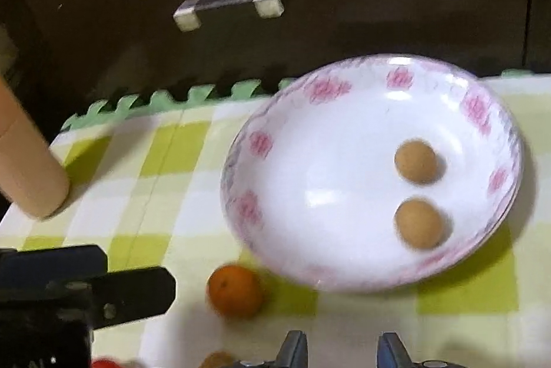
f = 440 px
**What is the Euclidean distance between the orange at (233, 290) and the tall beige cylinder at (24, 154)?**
They're about 226 mm apart.

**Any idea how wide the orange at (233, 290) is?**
I'd estimate 33 mm.

